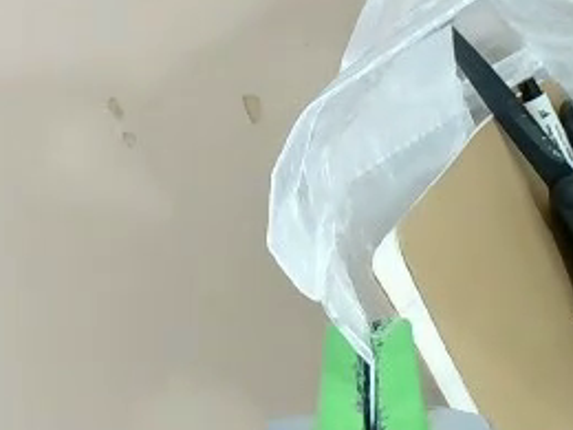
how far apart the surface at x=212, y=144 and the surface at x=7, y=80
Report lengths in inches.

3.8 in

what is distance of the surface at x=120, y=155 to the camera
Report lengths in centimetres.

34.1 cm

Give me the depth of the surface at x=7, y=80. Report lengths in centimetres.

33.5 cm

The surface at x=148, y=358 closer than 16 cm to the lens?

no

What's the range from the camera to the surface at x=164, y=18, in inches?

13.3 in

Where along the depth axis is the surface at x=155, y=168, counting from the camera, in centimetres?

34.2 cm

